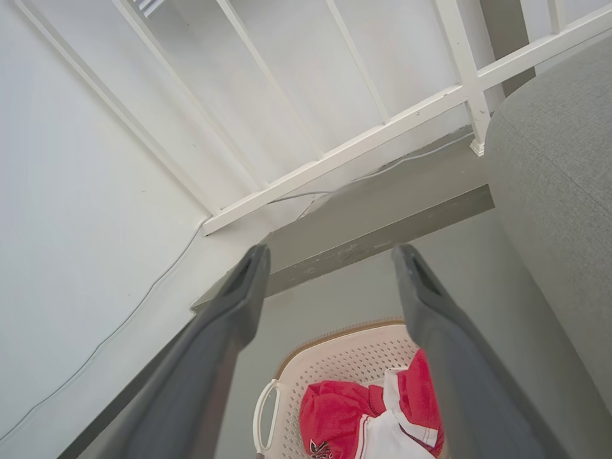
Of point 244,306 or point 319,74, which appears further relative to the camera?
point 319,74

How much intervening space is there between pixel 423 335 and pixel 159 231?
99.3 centimetres

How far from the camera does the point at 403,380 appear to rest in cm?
49.8

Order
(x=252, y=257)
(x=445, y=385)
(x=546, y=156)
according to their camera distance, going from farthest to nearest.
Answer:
1. (x=546, y=156)
2. (x=252, y=257)
3. (x=445, y=385)

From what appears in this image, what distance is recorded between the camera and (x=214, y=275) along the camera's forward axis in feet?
3.52

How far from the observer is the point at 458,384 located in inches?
2.51

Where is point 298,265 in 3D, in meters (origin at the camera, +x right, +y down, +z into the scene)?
(-0.019, 0.102, 0.890)

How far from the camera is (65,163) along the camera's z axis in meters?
0.81

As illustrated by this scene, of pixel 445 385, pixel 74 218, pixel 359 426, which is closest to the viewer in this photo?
pixel 445 385

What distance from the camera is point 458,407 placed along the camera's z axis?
6.2 cm

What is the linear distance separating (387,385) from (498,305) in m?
0.25

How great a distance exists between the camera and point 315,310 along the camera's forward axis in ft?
2.65

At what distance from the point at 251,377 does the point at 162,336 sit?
0.41 meters

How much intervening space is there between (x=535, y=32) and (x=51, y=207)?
1343 mm

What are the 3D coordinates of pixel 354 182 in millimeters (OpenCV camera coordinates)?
(172, -165, 1065)

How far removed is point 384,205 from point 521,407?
2.712 ft

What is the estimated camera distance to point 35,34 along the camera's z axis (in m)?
0.72

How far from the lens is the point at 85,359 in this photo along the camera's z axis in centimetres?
92.1

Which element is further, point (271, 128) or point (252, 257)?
point (271, 128)

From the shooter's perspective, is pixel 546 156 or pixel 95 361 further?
pixel 95 361

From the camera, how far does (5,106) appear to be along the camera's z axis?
0.72 meters

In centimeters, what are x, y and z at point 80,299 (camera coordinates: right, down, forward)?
(-62.8, 19.5, 88.5)

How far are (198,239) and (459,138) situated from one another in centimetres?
86.1
